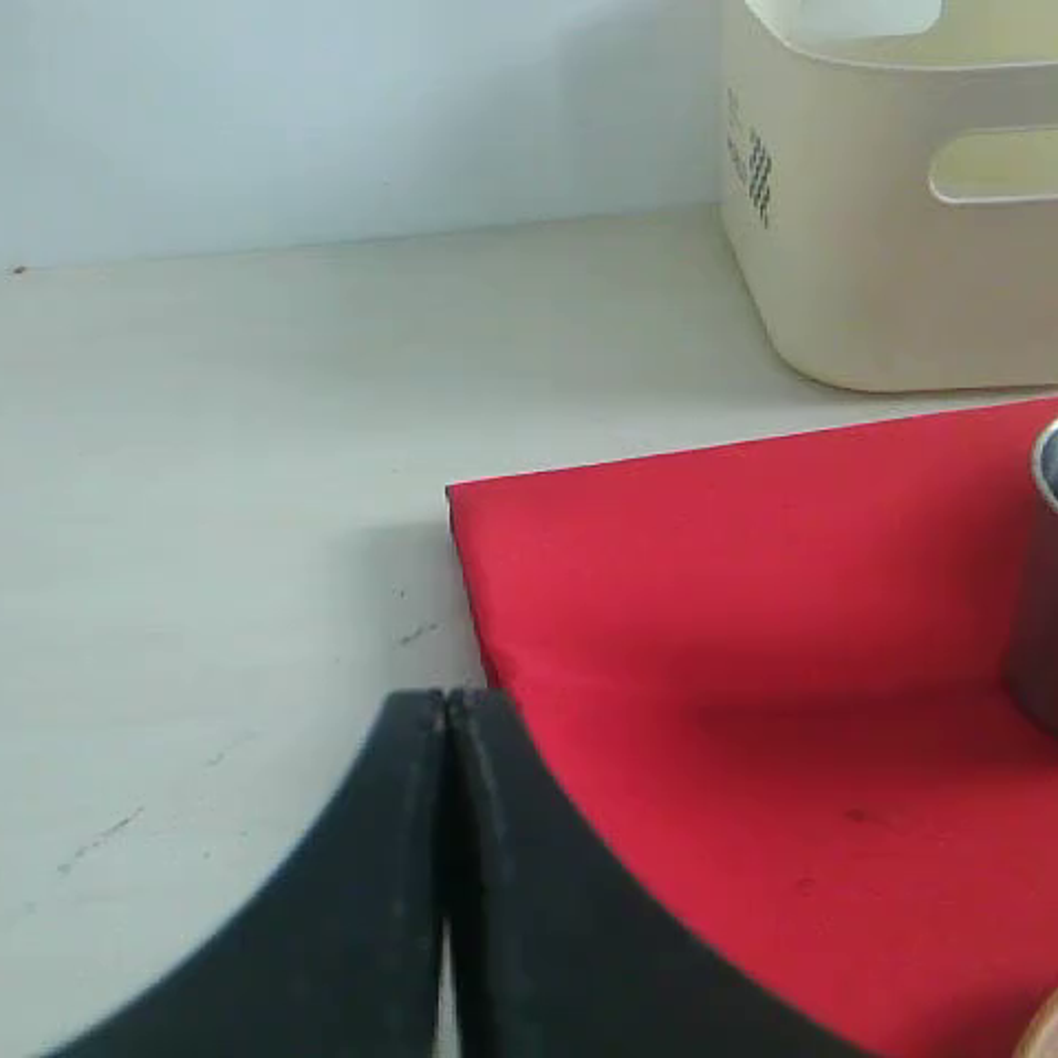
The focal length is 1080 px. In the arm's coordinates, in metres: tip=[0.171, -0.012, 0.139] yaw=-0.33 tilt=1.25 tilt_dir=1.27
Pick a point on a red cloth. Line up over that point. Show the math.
Red cloth: pixel (741, 640)
Where the gripper would land: below the image
Offset right in the image ≈ 0.082 m
Offset up in the image ≈ 0.167 m
Image right, in the arm's axes = (cos(yaw), sin(yaw)) = (cos(-0.33), sin(-0.33)) = (0.946, -0.324)
Image up, in the arm's axes = (-sin(yaw), cos(yaw)) = (0.324, 0.946)
Move = offset right · image right + offset up · image up = 0.082 · (0.946, -0.324) + 0.167 · (0.324, 0.946) = (0.132, 0.131) m
New position = tip + move = (0.171, -0.012) + (0.132, 0.131) = (0.303, 0.119) m
Distance to move = √(0.132² + 0.131²) = 0.186 m
Lined up already (within 0.02 m)? 0.186 ≥ 0.02, so no
